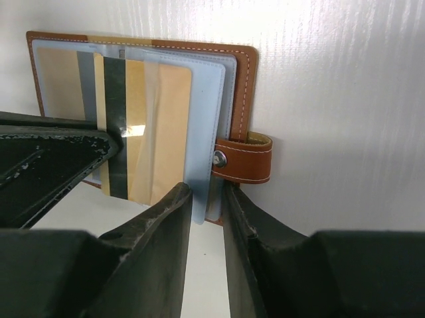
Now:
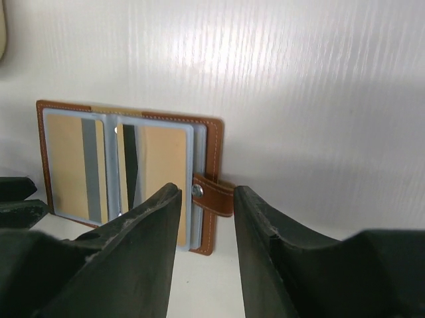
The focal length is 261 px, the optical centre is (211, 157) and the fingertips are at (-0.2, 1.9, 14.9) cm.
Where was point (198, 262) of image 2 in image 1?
[216, 232]
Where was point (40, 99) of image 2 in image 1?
[30, 30]
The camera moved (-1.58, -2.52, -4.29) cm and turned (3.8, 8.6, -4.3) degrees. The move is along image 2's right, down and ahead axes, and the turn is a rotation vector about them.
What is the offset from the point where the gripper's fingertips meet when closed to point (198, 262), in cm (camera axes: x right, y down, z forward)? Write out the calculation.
Same point in image 1: (216, 232)
Lens distortion: small
Without the rotation = (216, 232) rotated by (-3.8, -8.6, 4.3) degrees = (170, 251)
Shift in x = 170 - 198 = -28 px
Pixels from centre = 170 - 211 = -41 px
Depth = (focal length * move right - pixels from centre * move ahead) / shift = (261 * (-1.58) - (-41) * (-4.29)) / (-28) = (-412.38 - 175.89) / (-28) = -588.27 / (-28) = 21.0 cm
Right of the camera = (x - centre x) * depth / focal length = (198 - 211) * 21.0 / 261 = -1.0 cm
Down from the camera = (y - centre y) * depth / focal length = (262 - 157) * 21.0 / 261 = 8.4 cm
From the fingertips = (right, down, depth) - fingertips = (-1.0, 8.4, 21.0) - (-0.2, 1.9, 14.9) = (-0.8, 6.5, 6.1) cm
Between the fingers? no
